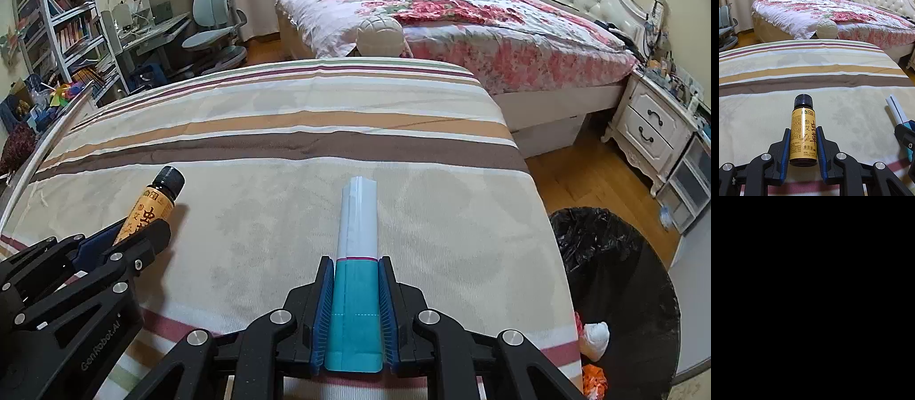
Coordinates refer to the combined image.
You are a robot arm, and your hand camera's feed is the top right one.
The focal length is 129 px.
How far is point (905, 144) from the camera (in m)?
0.099
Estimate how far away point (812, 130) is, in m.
0.105
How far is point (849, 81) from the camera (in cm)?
19.5
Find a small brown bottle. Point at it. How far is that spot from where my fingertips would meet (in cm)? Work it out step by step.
Where the fingertips would meet: pixel (802, 133), depth ≈ 13.1 cm
Small brown bottle: pixel (803, 129), depth ≈ 10.3 cm
Ahead = object depth - fingertip depth = 10.3 - 13.1 = -2.8 cm
Right of the fingertips ≈ 0.1 cm
Down from the fingertips ≈ -1.1 cm
Straight-line distance = √(ahead² + right² + down²) = √((-2.8)² + 0.1² + (-1.1)²) = 3.0 cm
